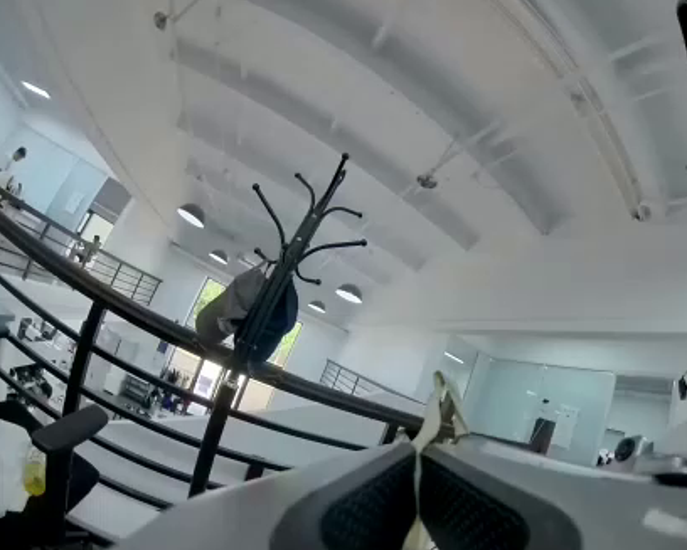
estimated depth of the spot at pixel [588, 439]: 2.09 meters
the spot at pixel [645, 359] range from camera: 1.75 meters
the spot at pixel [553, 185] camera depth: 2.19 meters
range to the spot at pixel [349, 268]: 6.24 meters
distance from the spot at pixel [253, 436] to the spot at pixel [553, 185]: 4.13 meters
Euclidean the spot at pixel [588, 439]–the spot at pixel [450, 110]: 4.82 meters
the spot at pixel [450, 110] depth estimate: 2.27 meters
